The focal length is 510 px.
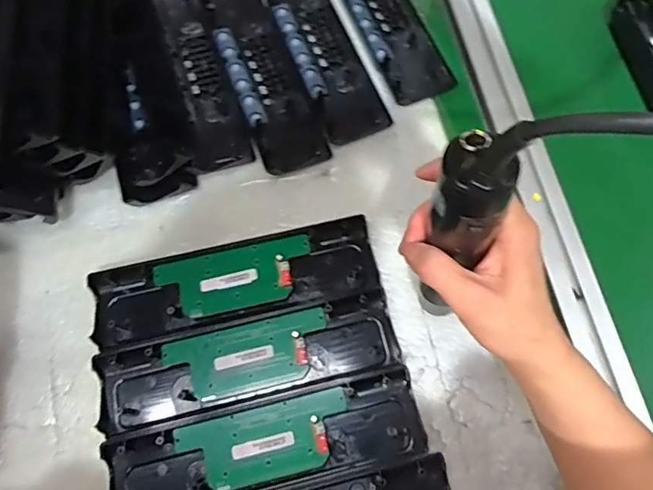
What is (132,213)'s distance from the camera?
491mm

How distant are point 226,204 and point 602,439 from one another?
0.355 meters

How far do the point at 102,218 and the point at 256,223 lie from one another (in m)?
0.147

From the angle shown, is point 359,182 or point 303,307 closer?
point 303,307

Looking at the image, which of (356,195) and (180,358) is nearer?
(180,358)

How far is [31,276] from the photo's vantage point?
1.558 feet

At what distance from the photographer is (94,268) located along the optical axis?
0.471m

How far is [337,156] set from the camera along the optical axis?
49.6cm

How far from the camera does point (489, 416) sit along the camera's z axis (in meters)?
0.413

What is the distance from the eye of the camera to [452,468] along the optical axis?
0.399 meters

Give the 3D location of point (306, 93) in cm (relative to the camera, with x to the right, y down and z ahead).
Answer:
(-2.0, -15.2, 51.4)

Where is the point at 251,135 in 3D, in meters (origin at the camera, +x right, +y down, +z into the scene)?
(-0.072, -0.106, 0.495)

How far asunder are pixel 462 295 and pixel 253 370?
21.1 cm

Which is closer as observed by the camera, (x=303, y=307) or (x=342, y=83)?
(x=303, y=307)

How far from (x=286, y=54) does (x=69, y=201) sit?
26.0cm

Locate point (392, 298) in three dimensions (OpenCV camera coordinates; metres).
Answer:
(0.058, 0.047, 0.447)

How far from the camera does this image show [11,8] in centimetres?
44.5

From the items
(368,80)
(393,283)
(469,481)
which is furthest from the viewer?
(368,80)

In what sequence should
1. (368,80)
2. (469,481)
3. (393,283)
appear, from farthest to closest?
1. (368,80)
2. (393,283)
3. (469,481)

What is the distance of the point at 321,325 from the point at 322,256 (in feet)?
0.203

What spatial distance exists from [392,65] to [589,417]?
0.369 meters

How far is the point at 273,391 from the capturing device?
0.422 m

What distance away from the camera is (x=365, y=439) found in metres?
0.406
